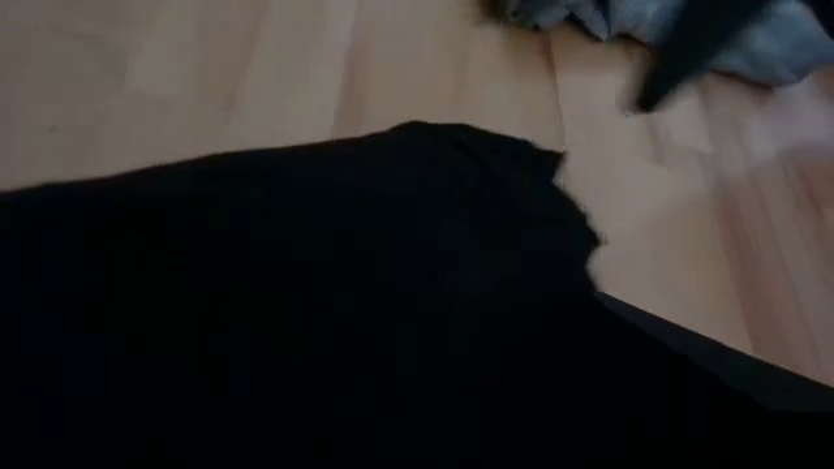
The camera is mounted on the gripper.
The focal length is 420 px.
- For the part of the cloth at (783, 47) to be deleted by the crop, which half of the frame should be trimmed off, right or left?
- Right
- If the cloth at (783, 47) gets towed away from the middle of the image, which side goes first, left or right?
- Right
